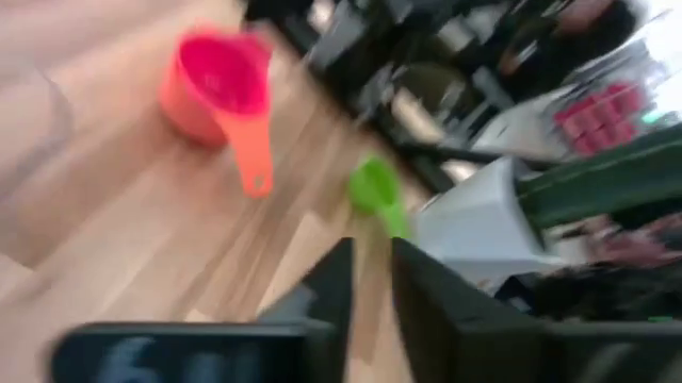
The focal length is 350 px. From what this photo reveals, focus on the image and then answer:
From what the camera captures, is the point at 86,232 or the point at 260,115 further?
the point at 260,115

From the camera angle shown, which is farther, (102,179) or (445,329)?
(102,179)

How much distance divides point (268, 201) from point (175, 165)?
0.09m

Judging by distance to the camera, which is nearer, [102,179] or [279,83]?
[102,179]

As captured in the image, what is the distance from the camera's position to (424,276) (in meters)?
0.08

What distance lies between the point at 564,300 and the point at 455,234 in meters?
0.42

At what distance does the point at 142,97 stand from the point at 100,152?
65 mm

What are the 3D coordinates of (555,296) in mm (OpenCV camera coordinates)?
(427, 205, 687)

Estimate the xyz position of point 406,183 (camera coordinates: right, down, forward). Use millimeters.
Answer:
(96, -16, 524)

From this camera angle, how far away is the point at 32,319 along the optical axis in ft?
0.60

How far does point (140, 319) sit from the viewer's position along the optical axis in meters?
0.22

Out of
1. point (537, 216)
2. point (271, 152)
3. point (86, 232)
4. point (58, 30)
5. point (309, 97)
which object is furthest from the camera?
point (309, 97)

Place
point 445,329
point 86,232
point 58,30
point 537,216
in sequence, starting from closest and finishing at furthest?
point 445,329, point 86,232, point 58,30, point 537,216

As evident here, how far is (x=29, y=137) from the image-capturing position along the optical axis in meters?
0.22

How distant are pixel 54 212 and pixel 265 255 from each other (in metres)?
0.15

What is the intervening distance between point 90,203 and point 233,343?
0.808ft

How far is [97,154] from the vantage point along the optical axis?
24.1 cm

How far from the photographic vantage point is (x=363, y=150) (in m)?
0.48

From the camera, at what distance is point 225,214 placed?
291 millimetres

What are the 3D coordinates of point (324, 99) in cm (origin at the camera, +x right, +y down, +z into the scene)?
(-2.5, -12.8, 46.7)

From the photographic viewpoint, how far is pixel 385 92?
0.51 metres

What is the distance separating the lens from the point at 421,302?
7.4 cm

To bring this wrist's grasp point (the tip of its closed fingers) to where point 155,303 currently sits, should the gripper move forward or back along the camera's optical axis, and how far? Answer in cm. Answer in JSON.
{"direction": "forward", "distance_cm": 11.8}

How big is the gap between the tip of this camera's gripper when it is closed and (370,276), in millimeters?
284

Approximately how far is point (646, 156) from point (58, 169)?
1.557ft

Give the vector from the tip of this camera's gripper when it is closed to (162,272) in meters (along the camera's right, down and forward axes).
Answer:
(-0.136, 0.036, 0.129)

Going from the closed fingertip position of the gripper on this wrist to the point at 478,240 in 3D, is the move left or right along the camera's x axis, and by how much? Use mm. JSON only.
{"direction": "right", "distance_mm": 149}
